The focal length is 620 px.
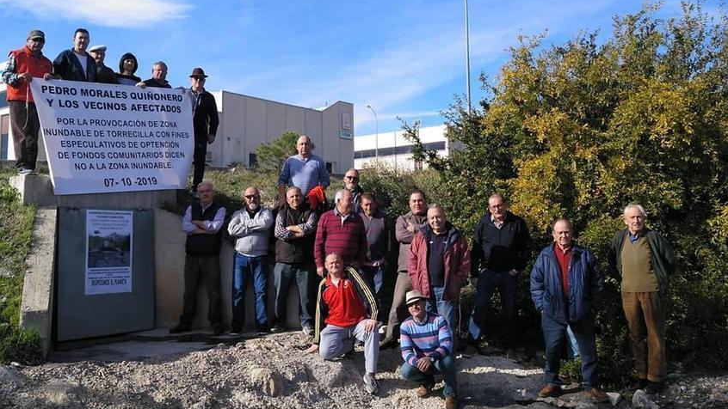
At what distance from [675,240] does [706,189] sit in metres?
0.70

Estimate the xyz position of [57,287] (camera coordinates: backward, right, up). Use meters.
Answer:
(-6.94, -3.42, -0.93)

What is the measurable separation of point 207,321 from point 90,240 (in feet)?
5.66

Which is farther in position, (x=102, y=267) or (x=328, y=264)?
(x=102, y=267)

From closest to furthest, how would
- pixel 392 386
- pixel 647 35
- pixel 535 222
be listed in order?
1. pixel 392 386
2. pixel 535 222
3. pixel 647 35

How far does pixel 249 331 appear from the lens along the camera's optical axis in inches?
297

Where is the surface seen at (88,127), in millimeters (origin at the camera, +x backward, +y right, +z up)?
(-7626, -3386, 946)

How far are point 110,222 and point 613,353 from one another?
5946mm

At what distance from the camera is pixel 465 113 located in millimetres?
9003

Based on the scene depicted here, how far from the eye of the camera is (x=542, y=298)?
19.7 feet

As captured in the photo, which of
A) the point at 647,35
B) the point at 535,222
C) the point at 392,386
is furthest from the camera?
the point at 647,35

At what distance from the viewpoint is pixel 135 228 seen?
7.79 metres

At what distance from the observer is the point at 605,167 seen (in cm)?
706

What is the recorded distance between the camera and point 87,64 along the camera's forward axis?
25.7 ft

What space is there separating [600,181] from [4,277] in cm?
645

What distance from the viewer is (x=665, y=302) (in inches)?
239

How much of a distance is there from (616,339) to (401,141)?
217ft

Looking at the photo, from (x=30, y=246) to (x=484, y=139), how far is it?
582 cm

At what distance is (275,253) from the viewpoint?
7221 mm

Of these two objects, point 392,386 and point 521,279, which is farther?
point 521,279

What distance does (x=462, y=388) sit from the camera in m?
6.12

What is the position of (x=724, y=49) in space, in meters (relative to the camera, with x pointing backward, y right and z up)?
(-8.61, 5.00, 2.15)

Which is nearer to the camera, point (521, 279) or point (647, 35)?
point (521, 279)
